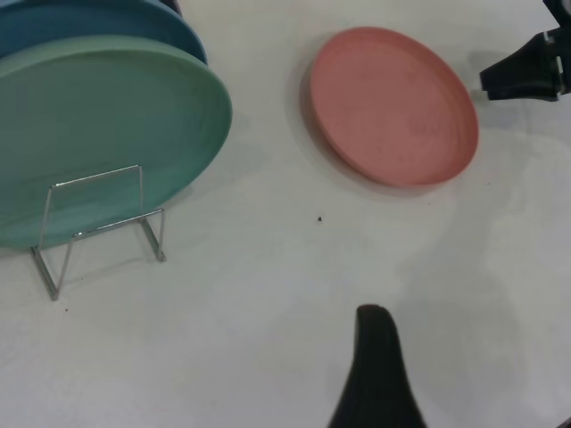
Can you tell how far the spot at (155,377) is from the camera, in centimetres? 41.4 cm from the camera.
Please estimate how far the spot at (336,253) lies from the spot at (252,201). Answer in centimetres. roughly 9.2 cm
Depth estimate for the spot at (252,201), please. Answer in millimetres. Roughly 501 mm from the viewpoint.
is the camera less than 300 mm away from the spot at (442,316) nope
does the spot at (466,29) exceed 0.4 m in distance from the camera yep
